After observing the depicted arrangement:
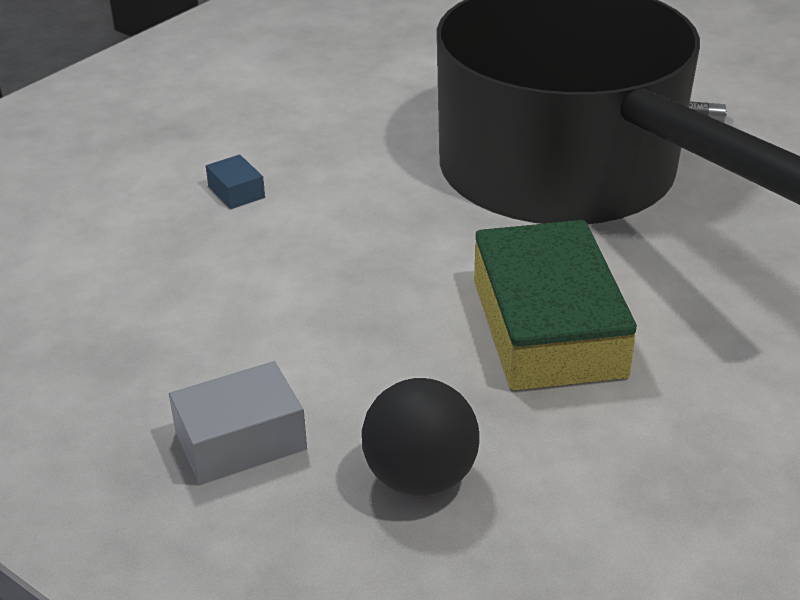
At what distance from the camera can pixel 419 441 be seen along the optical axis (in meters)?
0.535

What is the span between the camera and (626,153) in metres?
0.729

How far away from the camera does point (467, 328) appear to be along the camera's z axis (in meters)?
0.673

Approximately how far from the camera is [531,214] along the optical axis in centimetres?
75.5

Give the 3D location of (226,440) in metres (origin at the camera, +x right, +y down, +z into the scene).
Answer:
(-0.084, 0.068, 0.570)

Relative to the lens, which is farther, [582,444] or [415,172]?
[415,172]

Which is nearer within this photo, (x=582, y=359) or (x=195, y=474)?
(x=195, y=474)

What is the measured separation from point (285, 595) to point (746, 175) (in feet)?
1.036

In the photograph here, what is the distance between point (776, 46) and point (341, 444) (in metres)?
0.566

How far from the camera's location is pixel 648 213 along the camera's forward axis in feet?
2.510

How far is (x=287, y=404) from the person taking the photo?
0.583 metres

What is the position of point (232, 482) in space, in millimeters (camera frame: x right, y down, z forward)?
(-83, 90, 580)

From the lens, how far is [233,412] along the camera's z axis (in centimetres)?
57.9

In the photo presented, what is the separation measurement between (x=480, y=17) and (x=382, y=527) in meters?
0.411

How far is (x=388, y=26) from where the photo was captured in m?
0.998

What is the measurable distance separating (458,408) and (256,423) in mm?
101

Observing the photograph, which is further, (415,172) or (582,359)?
(415,172)
